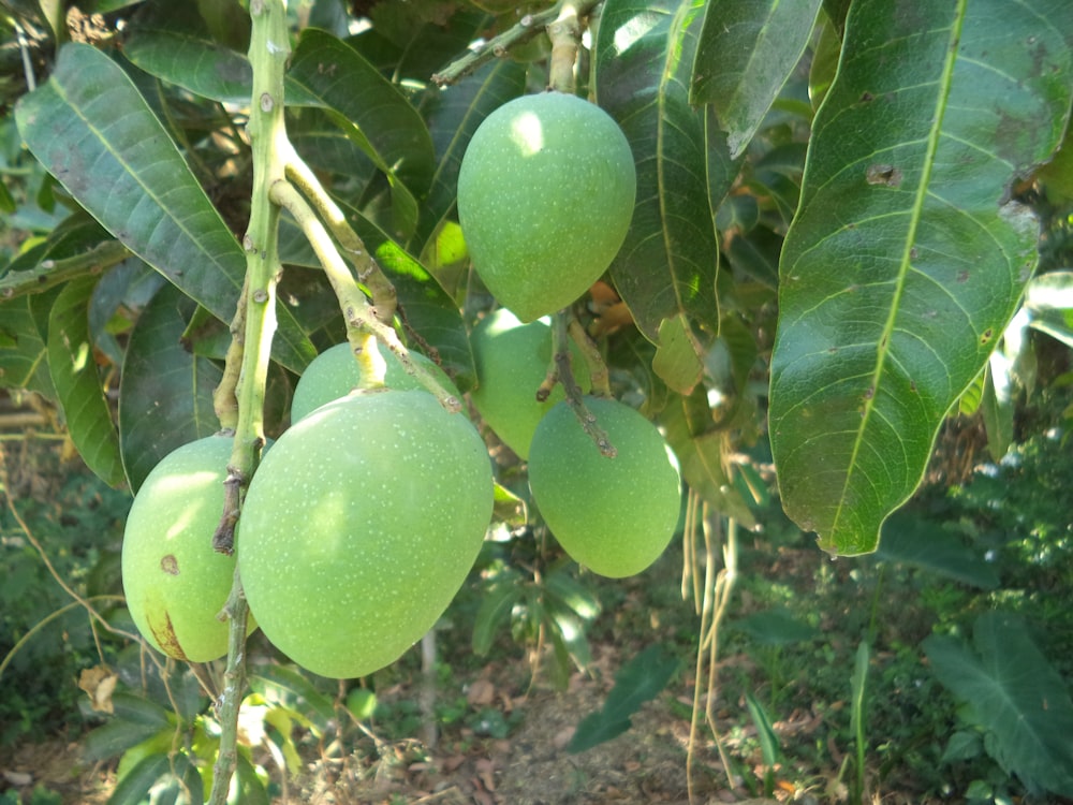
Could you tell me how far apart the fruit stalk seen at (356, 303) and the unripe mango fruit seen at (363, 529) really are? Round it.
approximately 7 cm
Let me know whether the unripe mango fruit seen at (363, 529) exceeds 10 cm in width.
no
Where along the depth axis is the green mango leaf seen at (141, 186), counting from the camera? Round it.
approximately 49 cm
